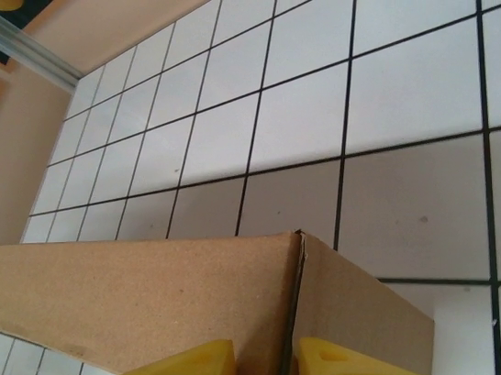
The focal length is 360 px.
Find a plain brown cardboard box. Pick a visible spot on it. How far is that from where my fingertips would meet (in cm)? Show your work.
Where the fingertips would meet: pixel (264, 357), depth ~ 9.3 cm
Plain brown cardboard box: pixel (121, 306), depth ~ 13.0 cm
Ahead = object depth - fingertip depth = 13.0 - 9.3 = 3.7 cm
Right of the fingertips ~ -5.1 cm
Down from the fingertips ~ -0.5 cm
Straight-line distance = sqrt(ahead**2 + right**2 + down**2) = sqrt(3.7**2 + (-5.1)**2 + (-0.5)**2) = 6.3 cm
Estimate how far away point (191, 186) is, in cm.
40.0
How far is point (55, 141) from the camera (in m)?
0.707
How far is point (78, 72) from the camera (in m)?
0.775
